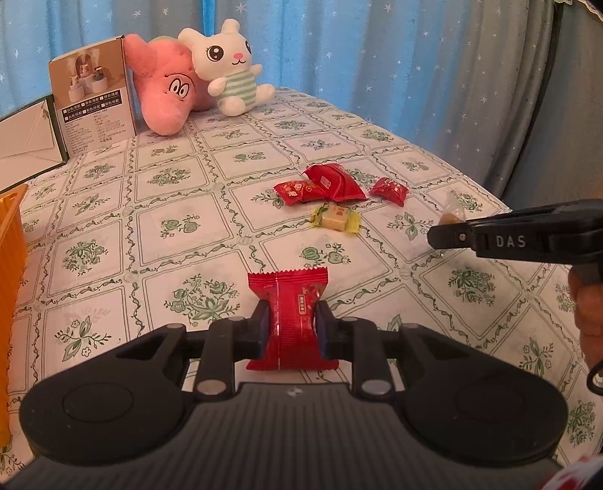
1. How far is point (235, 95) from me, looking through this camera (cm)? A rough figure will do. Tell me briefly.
Close to 42 centimetres.
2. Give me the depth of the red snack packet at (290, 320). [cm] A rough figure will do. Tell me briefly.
About 14 centimetres.
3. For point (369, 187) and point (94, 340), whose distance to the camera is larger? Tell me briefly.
Point (369, 187), I'd say.
